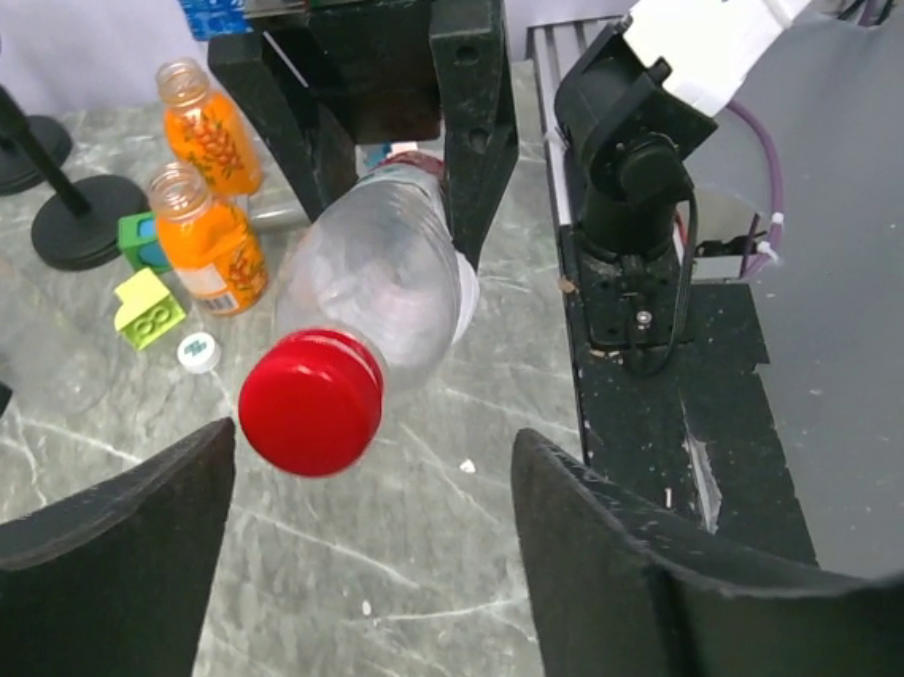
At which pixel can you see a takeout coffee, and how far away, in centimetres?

Takeout coffee not visible.

